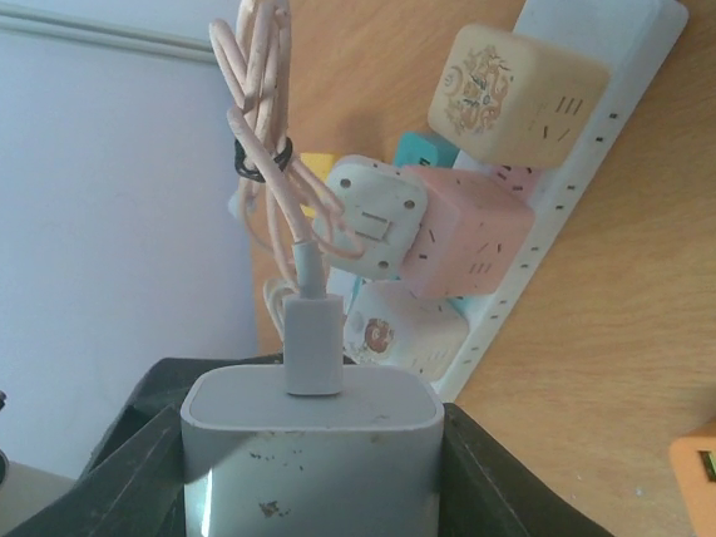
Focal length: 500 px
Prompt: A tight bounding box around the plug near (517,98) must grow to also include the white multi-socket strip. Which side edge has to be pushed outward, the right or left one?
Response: Right

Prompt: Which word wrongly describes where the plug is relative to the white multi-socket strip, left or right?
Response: Right

